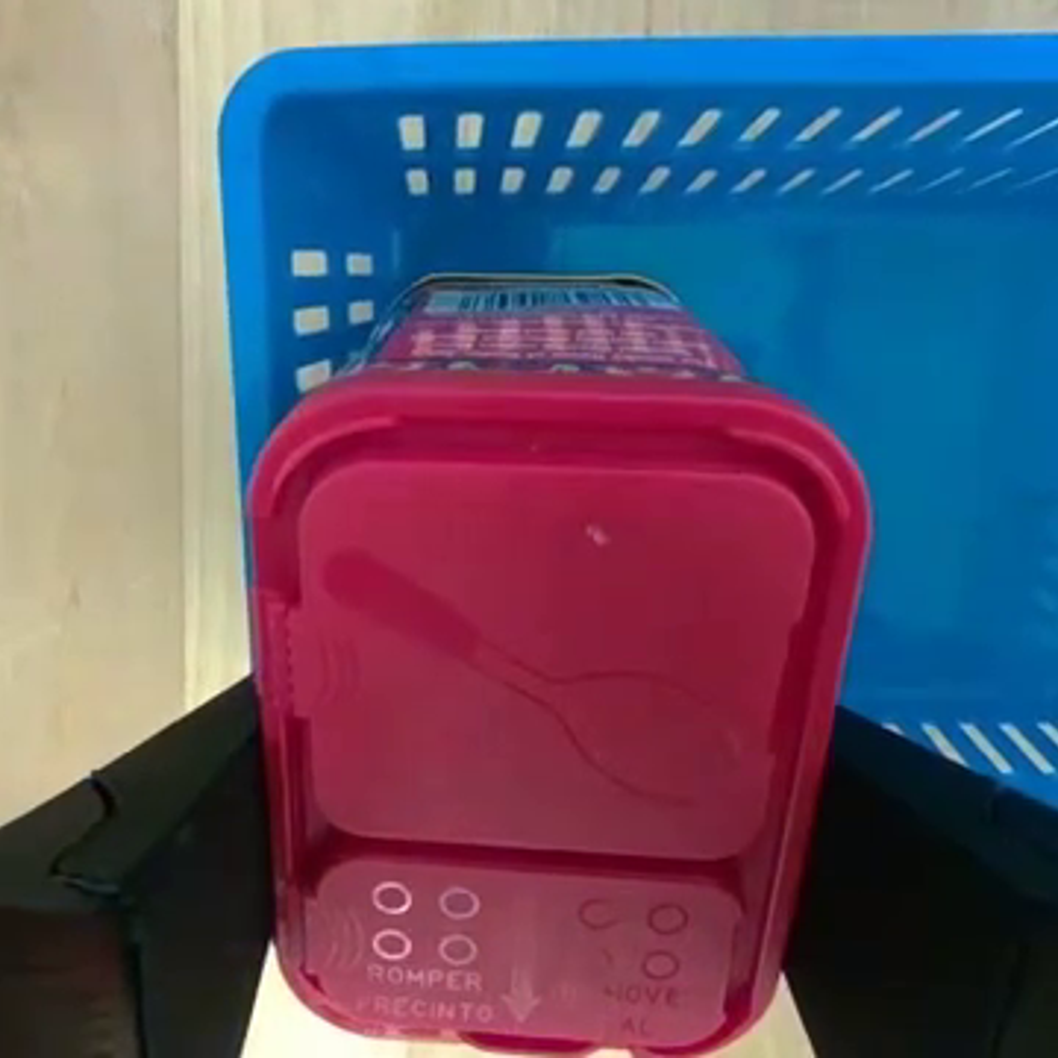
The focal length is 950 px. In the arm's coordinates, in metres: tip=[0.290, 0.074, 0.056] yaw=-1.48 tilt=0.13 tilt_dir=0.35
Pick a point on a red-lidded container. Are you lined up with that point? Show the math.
Red-lidded container: at (559, 515)
Going straight down, the gripper lands at: (508, 704)
Gap right in the picture ≈ 0.002 m
Gap up in the picture ≈ 0.029 m
Picture right, in the arm's axes = (cos(yaw), sin(yaw)) = (cos(-1.48), sin(-1.48)) = (0.091, -0.996)
Picture up, in the arm's axes = (-sin(yaw), cos(yaw)) = (0.996, 0.091)
Move = gap right · picture right + gap up · picture up = 0.002 · (0.091, -0.996) + 0.029 · (0.996, 0.091) = (0.029, 0.001) m
Goal = tip + move = (0.290, 0.074) + (0.029, 0.001) = (0.319, 0.075) m
Length of the move = √(0.029² + 0.001²) = 0.029 m
Lined up (within 0.02 m)? 0.029 ≥ 0.02, so no
